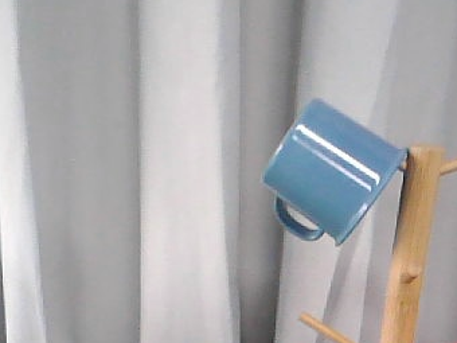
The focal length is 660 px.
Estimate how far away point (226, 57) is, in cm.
54.5
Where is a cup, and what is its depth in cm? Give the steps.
Pixel: (329, 168)
Edge pixels: (280, 146), (370, 206)
Size in the image = √((370 − 280)² + (206 − 146)²) = 108 px
Real size ≈ 6.7 cm
Distance from the camera = focal length × real size ÷ size in the image = 660 × 6.7 ÷ 108 = 40.9 cm
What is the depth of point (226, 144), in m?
0.565
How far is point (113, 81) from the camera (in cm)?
58.9
